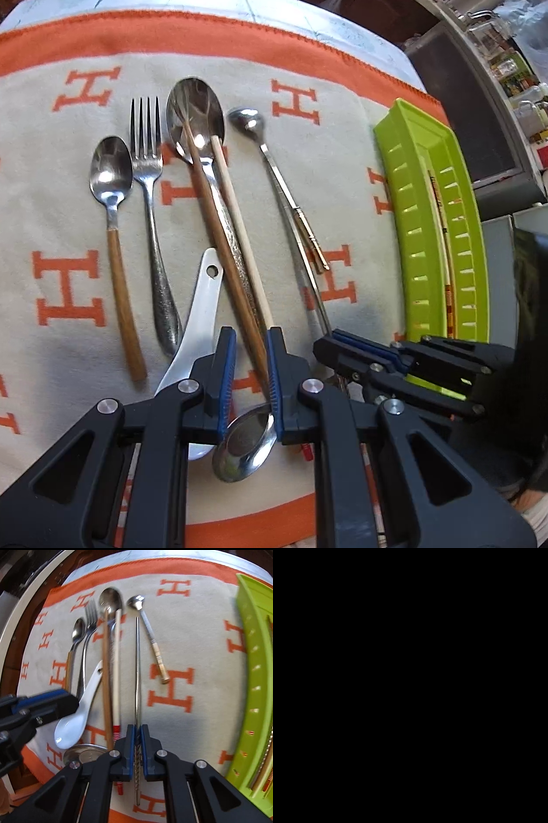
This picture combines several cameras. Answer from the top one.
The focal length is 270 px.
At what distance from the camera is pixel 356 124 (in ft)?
0.705

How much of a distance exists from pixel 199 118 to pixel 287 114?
0.078 metres

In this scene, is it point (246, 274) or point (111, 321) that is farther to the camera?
point (246, 274)

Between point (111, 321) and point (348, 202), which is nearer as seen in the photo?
point (111, 321)

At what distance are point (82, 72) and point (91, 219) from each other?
127 millimetres

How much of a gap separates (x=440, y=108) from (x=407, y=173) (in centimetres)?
25.5

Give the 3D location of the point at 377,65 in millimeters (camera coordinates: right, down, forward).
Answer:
(152, -283, 266)

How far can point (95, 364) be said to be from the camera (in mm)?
118

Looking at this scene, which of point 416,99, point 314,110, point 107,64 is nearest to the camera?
point 107,64

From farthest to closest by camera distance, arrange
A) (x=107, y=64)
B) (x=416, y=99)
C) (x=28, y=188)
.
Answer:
(x=416, y=99), (x=107, y=64), (x=28, y=188)

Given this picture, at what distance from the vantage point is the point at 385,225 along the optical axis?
0.698 ft

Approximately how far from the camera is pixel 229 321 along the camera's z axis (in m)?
0.153

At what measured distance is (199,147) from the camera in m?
0.145

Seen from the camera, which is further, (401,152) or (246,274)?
(401,152)

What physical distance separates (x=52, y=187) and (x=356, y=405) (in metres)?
0.186

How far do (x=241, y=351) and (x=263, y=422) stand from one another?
1.86 inches

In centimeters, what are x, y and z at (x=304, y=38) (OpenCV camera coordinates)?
(4.0, -25.4, 20.7)

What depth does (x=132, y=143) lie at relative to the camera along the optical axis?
0.433ft

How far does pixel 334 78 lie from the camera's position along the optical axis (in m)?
0.213

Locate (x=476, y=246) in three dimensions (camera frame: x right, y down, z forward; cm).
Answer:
(22.1, -2.6, 22.8)

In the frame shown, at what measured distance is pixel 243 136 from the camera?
0.545 feet

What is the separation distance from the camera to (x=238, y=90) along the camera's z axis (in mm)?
168

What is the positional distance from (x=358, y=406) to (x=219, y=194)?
134 mm
